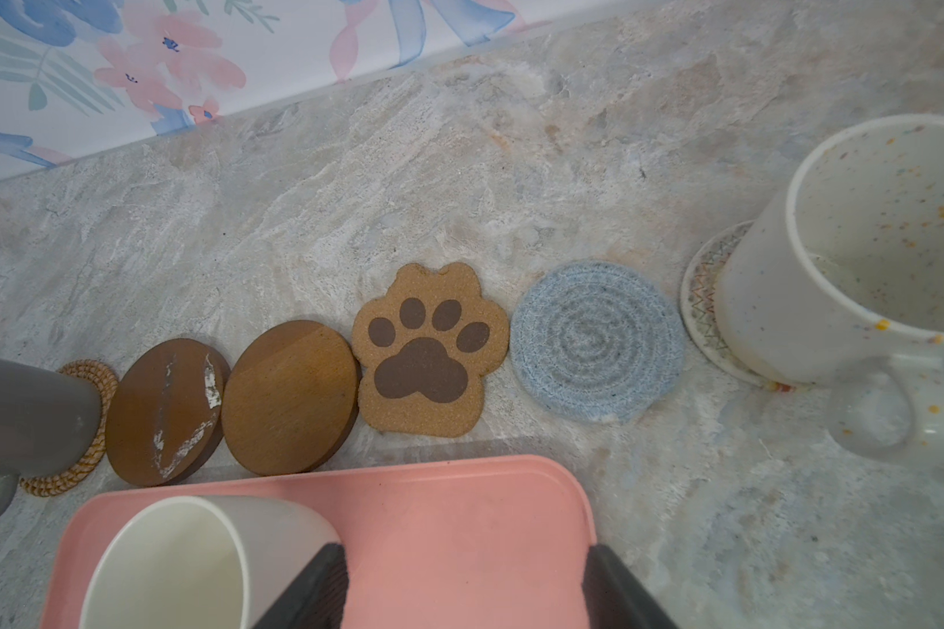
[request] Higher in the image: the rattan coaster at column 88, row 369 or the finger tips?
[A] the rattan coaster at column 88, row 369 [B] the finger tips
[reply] A
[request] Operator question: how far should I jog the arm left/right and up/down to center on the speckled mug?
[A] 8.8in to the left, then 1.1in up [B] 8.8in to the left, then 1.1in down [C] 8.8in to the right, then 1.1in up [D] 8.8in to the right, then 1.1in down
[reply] C
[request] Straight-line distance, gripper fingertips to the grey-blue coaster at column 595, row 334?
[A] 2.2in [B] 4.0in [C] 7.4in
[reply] C
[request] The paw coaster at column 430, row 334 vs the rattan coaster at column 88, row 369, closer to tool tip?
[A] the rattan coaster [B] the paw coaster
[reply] B
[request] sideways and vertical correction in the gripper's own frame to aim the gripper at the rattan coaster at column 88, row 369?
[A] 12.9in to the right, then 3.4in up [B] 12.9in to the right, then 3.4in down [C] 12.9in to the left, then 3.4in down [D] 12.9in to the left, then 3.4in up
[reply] C
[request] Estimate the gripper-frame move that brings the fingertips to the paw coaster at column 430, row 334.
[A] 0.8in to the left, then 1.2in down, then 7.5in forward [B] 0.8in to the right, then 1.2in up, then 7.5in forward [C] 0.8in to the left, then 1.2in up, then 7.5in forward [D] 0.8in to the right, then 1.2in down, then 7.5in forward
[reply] A
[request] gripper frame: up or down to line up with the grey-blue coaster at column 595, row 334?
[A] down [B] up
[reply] A
